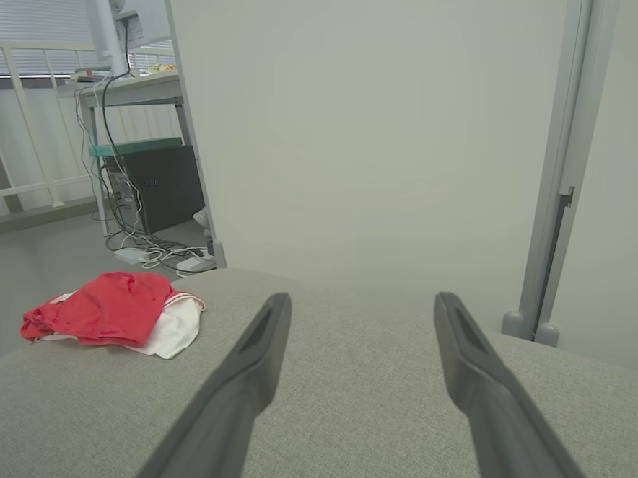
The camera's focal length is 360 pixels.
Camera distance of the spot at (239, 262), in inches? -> 49.0 in
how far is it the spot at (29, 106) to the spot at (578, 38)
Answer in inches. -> 135.4 in
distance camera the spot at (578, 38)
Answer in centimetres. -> 51.2 cm
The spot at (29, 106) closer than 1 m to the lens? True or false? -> False
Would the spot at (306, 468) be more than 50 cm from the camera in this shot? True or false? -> False
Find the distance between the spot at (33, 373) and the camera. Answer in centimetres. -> 43.2 cm
